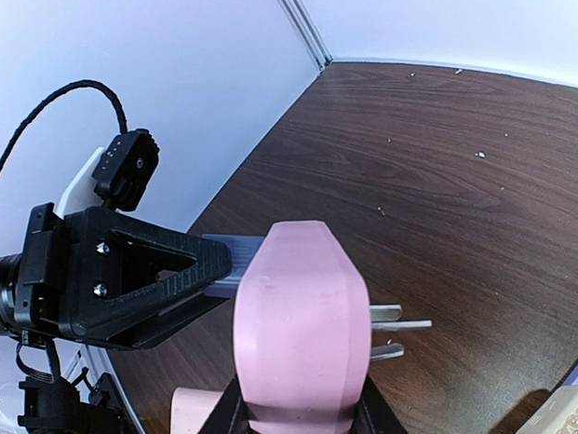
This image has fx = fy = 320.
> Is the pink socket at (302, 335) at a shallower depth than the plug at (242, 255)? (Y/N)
Y.
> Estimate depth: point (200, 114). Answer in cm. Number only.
51
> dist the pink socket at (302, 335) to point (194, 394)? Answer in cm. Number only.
9
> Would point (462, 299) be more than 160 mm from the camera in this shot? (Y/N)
Y.
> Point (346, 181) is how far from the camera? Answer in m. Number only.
0.40
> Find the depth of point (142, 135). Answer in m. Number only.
0.19
